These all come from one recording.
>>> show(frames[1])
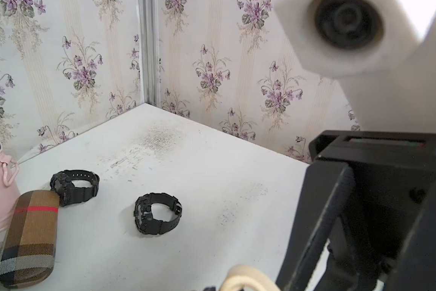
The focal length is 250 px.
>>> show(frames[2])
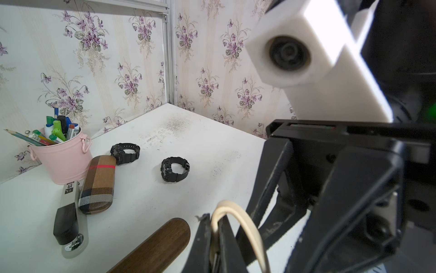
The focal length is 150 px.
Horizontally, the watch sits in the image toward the left.
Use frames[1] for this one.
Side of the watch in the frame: left.
